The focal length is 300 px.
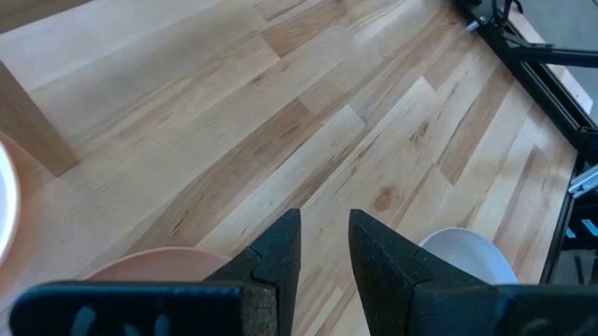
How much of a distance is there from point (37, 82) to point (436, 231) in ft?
1.324

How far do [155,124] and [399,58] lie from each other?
1.106 ft

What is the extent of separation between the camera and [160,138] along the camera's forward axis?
268 millimetres

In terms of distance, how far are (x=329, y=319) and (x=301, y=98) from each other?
23.1 cm

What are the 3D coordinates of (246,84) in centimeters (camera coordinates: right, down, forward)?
(-5.8, -9.1, 31.8)

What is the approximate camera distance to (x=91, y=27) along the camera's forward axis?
10.63 inches

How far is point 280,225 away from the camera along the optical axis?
0.090 m

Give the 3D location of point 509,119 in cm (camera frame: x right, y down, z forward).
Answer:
(35.0, -8.6, 50.3)

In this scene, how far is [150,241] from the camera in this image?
0.794 ft

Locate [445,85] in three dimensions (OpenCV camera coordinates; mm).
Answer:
(219, -130, 457)

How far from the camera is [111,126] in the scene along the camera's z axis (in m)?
0.254

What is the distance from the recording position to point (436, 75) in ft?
1.494

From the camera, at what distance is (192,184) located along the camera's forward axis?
0.879ft

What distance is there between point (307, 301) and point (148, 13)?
31.8 centimetres

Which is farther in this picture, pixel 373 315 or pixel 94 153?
pixel 94 153

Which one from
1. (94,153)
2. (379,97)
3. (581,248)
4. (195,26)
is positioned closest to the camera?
(94,153)

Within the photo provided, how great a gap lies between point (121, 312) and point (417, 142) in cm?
40.5

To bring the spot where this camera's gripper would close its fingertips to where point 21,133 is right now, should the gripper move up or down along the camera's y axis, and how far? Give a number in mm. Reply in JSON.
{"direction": "up", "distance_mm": 39}

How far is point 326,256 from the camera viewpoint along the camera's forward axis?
0.300m

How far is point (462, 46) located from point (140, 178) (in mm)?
528

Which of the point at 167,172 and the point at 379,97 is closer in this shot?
the point at 167,172

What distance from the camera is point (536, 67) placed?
1.806 feet

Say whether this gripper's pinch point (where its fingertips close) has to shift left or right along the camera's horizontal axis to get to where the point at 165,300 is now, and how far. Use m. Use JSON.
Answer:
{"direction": "left", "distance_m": 0.026}

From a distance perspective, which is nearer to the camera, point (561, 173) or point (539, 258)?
point (539, 258)

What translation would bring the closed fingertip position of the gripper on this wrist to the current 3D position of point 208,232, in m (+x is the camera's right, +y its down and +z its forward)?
(-0.090, 0.034, 0.152)

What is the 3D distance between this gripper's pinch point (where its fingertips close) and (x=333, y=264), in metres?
0.205

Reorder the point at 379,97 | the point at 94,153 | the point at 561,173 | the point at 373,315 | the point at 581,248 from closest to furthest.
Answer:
the point at 373,315 < the point at 94,153 < the point at 379,97 < the point at 561,173 < the point at 581,248
